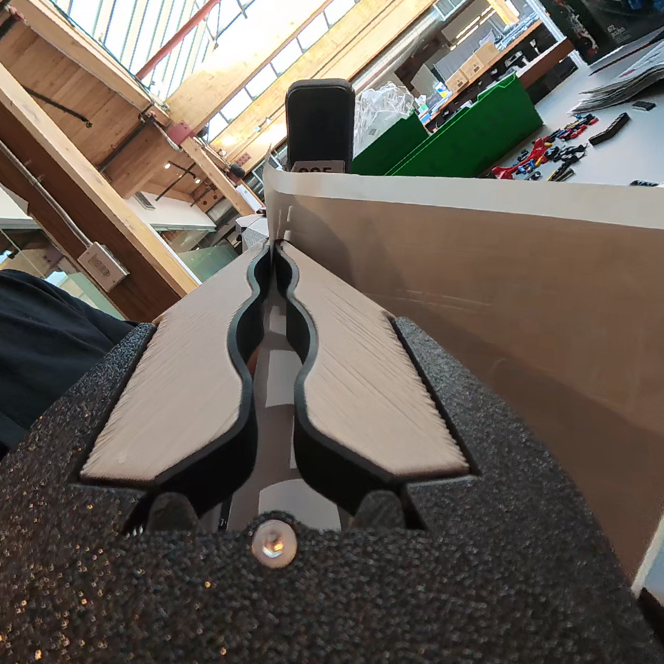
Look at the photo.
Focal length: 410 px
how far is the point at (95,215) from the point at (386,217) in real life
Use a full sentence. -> The Euclidean distance from the point at (386,217) to the point at (95,215) measures 1.102 metres.
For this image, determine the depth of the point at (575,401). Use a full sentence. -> The range from the camera to the point at (575,401) is 0.124 metres.
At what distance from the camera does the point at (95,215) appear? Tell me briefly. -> The point at (95,215) is at a depth of 0.974 metres.
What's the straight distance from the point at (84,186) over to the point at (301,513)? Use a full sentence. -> Between the point at (84,186) and the point at (301,513), the distance is 1.122 metres.
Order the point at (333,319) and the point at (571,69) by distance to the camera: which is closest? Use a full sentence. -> Comparing how far the point at (333,319) and the point at (571,69) are from the camera, the nearer is the point at (333,319).
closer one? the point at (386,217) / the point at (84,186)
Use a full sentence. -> In the comparison between the point at (386,217) and the point at (84,186), the closer to the camera is the point at (386,217).
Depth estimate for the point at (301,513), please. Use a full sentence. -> The estimated depth of the point at (301,513) from the camera is 0.150 metres.
